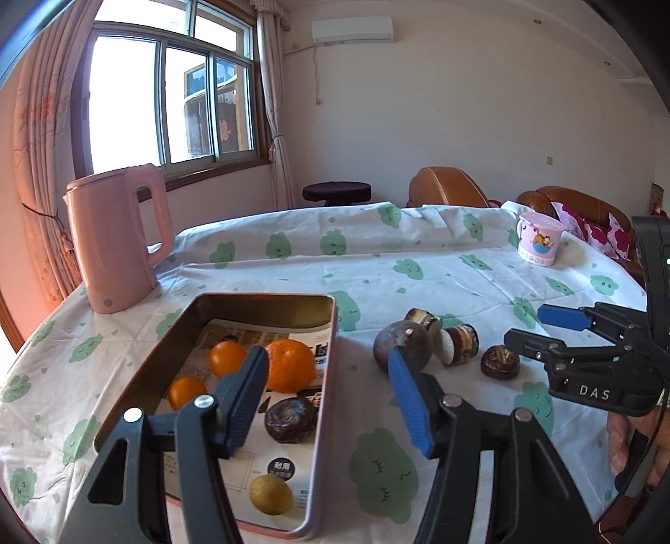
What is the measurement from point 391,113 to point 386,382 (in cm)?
253.6

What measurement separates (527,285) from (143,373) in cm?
49.0

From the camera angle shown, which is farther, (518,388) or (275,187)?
(275,187)

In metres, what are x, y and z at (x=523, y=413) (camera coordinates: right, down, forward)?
(0.065, 0.042, 0.059)

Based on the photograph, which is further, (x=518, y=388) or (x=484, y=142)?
(x=484, y=142)

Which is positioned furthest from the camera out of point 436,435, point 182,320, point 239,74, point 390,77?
point 390,77

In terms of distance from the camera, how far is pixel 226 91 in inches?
60.02

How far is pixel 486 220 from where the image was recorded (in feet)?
1.468

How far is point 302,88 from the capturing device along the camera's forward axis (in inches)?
78.15

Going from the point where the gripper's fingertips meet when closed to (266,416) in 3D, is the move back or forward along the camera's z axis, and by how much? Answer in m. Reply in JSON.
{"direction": "forward", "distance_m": 0.024}

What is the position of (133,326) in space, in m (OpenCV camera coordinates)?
(-0.263, 0.054, 0.271)

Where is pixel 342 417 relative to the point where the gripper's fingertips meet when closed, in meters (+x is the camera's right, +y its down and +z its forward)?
(0.011, 0.063, 0.043)

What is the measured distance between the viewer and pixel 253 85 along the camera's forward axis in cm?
169.9

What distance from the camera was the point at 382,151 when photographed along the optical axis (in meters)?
2.183

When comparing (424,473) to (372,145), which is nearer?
(424,473)

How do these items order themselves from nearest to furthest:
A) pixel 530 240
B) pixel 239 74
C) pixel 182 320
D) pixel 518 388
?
pixel 518 388, pixel 182 320, pixel 530 240, pixel 239 74

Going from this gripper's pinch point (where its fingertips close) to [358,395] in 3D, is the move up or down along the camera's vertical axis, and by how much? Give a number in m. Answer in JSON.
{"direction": "down", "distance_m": 0.053}

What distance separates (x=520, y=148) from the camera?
1.769m

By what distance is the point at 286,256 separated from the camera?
414 mm

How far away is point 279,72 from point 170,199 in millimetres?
1673

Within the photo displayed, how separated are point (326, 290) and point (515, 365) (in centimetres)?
23.6

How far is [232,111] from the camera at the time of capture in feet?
5.498

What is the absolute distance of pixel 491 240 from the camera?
1.433 ft

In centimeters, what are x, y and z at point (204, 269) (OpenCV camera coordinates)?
(-20.4, -2.8, 38.7)

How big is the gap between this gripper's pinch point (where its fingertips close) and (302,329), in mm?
134

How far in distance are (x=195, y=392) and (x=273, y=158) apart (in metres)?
2.355

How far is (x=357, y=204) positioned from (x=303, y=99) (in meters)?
1.254
